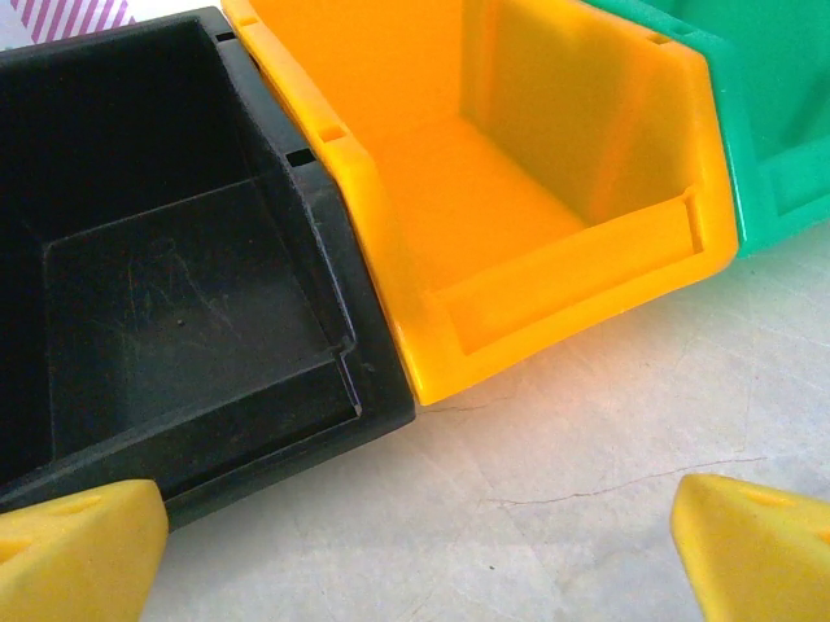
<question>To slide the black bin located at (197, 346) toward the centre of the photo, which side of it should you push on, left or right?</question>
<answer>left</answer>
<question>Moving the black bin located at (197, 346) which way, left or right, would make it less off-centre in the picture?</question>
<answer>right</answer>
